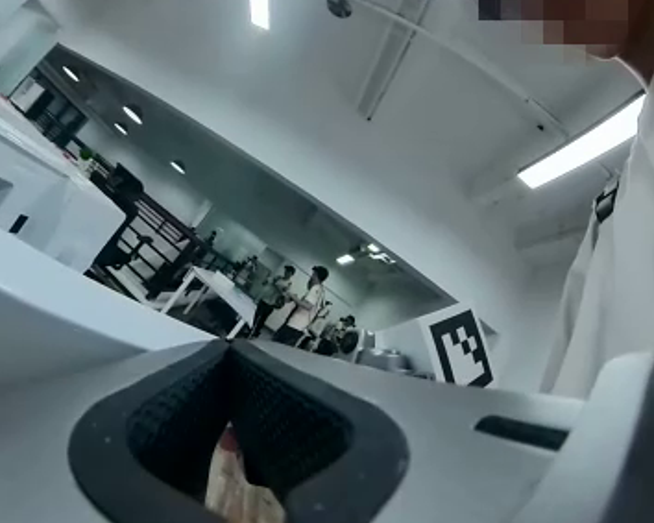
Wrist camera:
Need the closer of the spot at (115, 126) and the spot at (23, 139) to the camera.
Answer: The spot at (23, 139), I think.
Need the closer of the spot at (326, 36) and the spot at (281, 58) to the camera.
Answer: The spot at (326, 36), I think.
Could you estimate how far the spot at (224, 19) is from the camera?
Answer: Estimated at 2.62 m.
